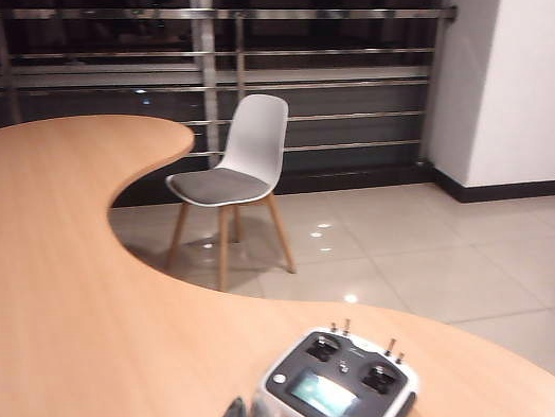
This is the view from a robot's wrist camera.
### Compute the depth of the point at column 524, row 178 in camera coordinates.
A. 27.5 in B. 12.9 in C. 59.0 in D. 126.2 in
D

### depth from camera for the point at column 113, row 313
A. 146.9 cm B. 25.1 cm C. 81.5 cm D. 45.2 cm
C

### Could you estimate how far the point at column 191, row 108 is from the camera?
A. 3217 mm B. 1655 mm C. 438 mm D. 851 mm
A

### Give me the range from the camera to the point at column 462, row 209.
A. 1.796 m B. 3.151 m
B

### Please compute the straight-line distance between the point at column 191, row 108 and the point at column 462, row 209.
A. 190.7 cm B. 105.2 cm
A

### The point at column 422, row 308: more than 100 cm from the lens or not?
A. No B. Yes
B

